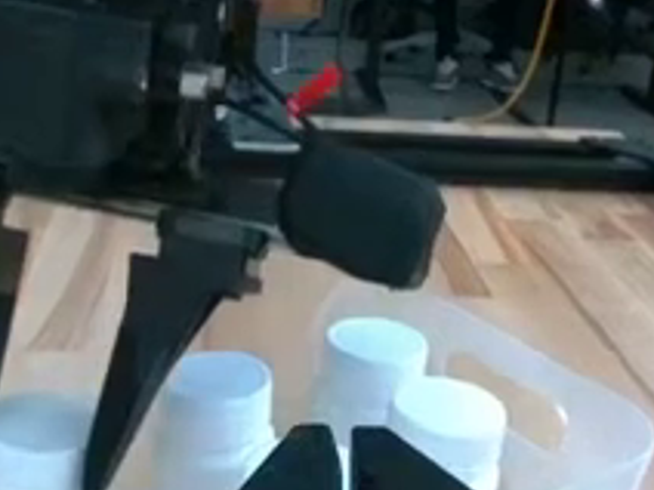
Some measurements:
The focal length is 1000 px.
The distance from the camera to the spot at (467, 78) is 4.340 meters.
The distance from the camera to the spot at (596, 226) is 0.719 meters.
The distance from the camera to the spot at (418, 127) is 0.845 meters.
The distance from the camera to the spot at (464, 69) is 4.344 meters.
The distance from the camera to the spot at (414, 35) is 4.334 meters.
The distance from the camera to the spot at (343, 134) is 0.815 meters.
